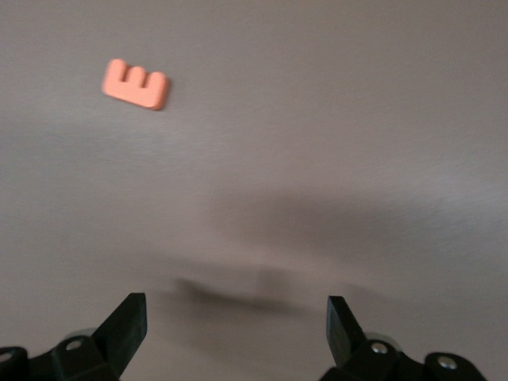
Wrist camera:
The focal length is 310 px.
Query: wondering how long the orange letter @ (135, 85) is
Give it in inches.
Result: close to 1.4 inches
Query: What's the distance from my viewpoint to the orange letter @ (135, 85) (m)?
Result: 0.169 metres.
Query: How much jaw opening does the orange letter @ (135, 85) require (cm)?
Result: Best guess: 2.0 centimetres.
